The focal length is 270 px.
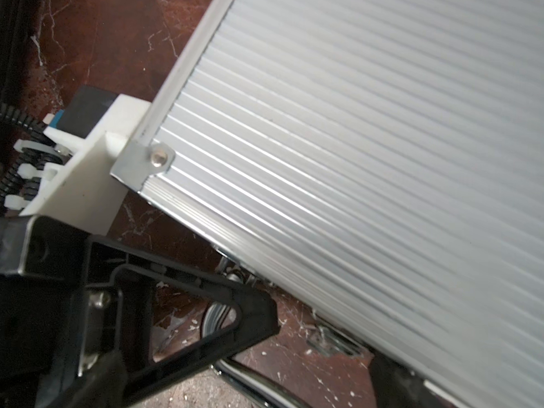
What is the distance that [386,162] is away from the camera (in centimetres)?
10.2

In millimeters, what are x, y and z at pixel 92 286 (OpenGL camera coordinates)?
(-70, -30, -100)

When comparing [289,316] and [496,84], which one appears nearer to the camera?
[496,84]

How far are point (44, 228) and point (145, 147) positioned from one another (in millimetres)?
46

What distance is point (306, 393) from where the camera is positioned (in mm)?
158

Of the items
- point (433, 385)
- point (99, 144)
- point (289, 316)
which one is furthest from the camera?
point (289, 316)

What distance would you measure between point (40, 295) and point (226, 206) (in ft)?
0.233

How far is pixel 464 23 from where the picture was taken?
0.108 meters

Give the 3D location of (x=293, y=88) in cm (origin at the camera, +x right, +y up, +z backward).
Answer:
(0.7, 4.2, -10.9)

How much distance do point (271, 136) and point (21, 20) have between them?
22.6 cm

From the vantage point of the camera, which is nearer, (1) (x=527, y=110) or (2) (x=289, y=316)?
(1) (x=527, y=110)

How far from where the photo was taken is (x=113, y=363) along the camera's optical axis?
8.2 cm

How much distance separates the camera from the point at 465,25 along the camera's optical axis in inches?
4.24

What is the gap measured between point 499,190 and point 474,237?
0.054 ft

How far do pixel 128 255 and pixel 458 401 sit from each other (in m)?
0.124

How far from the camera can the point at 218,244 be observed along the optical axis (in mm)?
102

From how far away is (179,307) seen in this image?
0.168 m

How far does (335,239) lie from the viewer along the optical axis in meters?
0.098

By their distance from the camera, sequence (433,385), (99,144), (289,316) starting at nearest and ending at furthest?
1. (433,385)
2. (99,144)
3. (289,316)

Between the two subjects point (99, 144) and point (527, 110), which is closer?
point (527, 110)

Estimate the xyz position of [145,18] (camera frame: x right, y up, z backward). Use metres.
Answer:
(-0.092, 0.125, -0.192)

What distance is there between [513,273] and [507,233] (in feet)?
0.038

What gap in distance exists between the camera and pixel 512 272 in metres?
0.093
